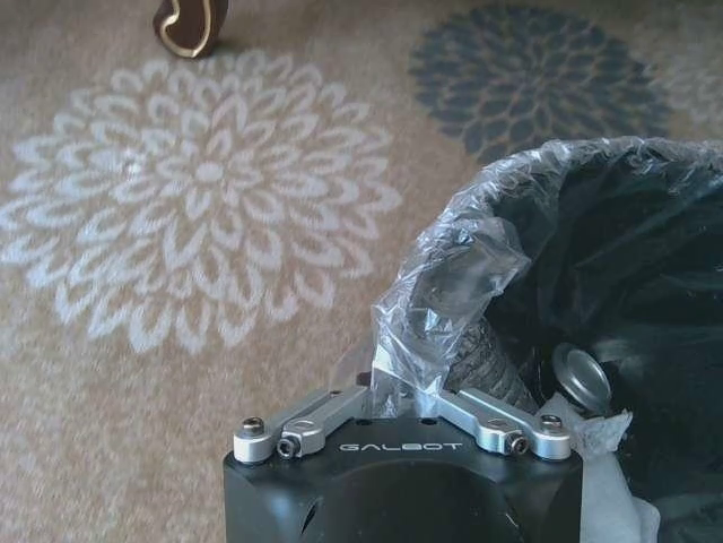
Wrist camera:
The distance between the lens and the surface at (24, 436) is 38.7 centimetres.
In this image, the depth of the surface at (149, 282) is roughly 46.0 centimetres.
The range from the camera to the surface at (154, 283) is 46.1 centimetres.
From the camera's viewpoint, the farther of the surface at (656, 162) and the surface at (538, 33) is the surface at (538, 33).
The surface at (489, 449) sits 11.8 centimetres from the camera.
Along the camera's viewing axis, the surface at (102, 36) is 61.9 centimetres out.
